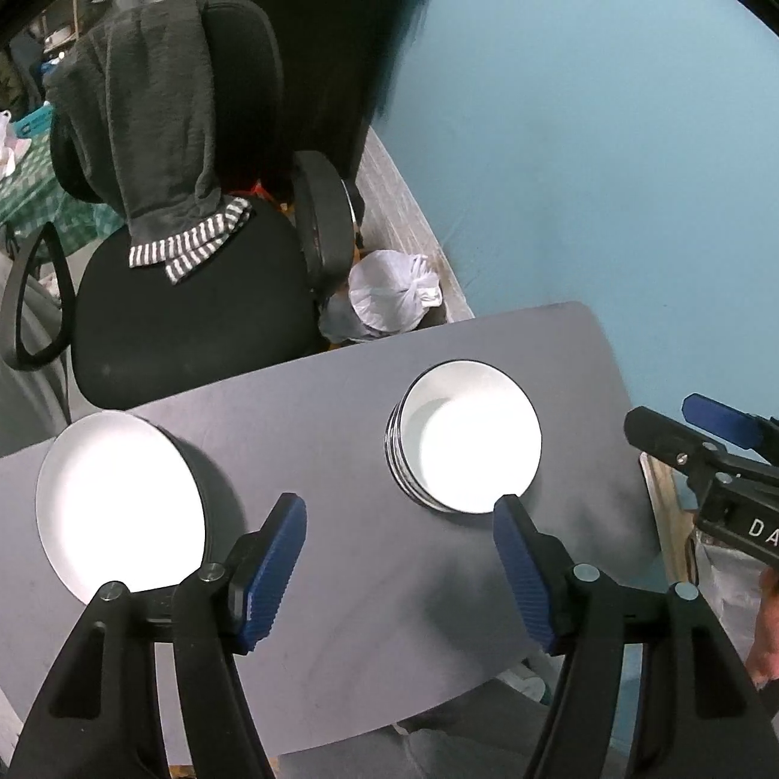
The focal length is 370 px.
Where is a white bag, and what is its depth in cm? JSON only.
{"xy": [393, 287], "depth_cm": 75.3}
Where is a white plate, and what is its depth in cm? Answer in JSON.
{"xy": [117, 493], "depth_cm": 24.3}
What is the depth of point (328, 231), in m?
0.444
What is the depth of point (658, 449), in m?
0.120
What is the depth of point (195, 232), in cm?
53.7
